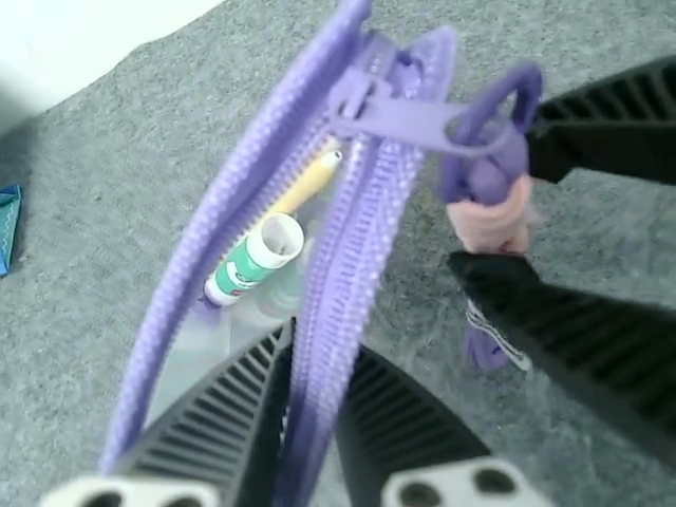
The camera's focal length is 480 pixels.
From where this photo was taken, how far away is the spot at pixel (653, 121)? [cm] 8.2 cm
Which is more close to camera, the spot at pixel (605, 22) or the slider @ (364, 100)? the slider @ (364, 100)
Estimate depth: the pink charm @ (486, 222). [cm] 8.4 cm
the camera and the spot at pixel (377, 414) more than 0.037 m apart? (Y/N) Y
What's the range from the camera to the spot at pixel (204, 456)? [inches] 3.0 in
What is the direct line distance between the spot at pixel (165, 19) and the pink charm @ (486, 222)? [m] 0.399 m
